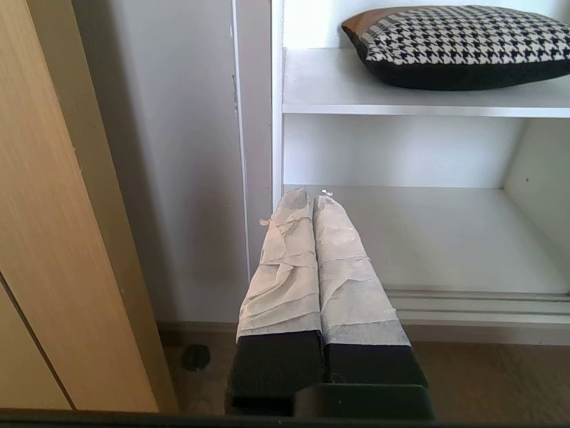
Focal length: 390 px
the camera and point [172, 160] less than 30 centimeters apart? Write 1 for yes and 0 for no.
0
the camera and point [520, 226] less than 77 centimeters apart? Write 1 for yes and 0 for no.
0
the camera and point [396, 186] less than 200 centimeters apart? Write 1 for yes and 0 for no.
1
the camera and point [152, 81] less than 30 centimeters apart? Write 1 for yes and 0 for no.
0
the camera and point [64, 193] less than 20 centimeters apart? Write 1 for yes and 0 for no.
0
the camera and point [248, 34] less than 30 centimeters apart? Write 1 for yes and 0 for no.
0
